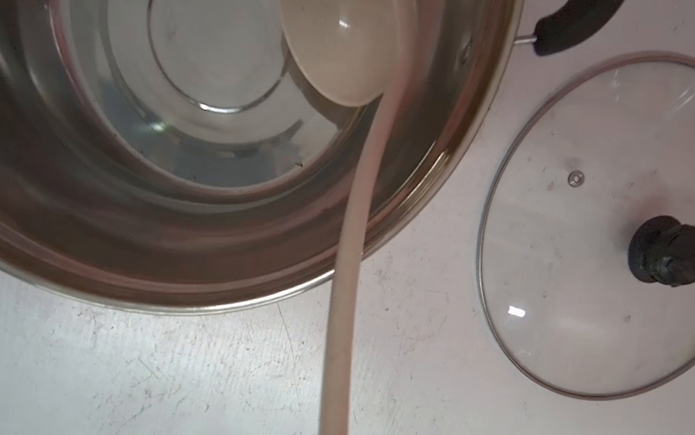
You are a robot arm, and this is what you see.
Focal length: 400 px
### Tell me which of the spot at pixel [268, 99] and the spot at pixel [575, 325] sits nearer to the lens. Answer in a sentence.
Of the two, the spot at pixel [268, 99] and the spot at pixel [575, 325], the one nearest the camera is the spot at pixel [268, 99].

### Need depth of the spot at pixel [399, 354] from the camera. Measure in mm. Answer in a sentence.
Along the camera's viewing axis, the spot at pixel [399, 354] is 301mm out.

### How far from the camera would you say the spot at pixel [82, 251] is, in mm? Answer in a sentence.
The depth of the spot at pixel [82, 251] is 163mm.

